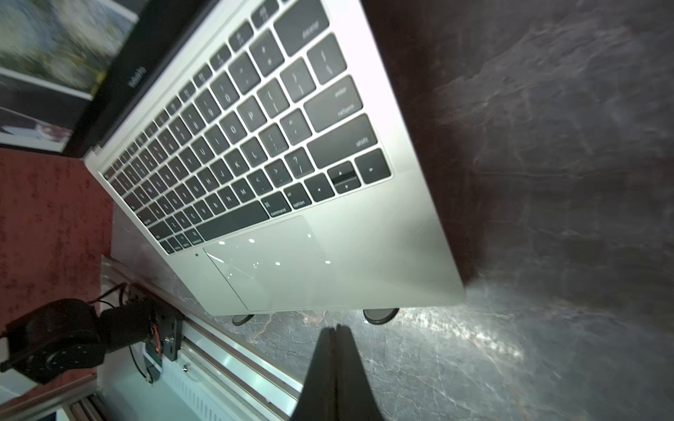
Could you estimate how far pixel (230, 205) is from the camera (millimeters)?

196 millimeters

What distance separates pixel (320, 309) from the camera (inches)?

8.4 inches

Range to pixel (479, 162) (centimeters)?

16.6 centimeters

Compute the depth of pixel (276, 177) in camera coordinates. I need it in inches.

6.5 inches

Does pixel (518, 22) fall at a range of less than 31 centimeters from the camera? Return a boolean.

true

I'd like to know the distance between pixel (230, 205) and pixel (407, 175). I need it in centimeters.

14.3 centimeters

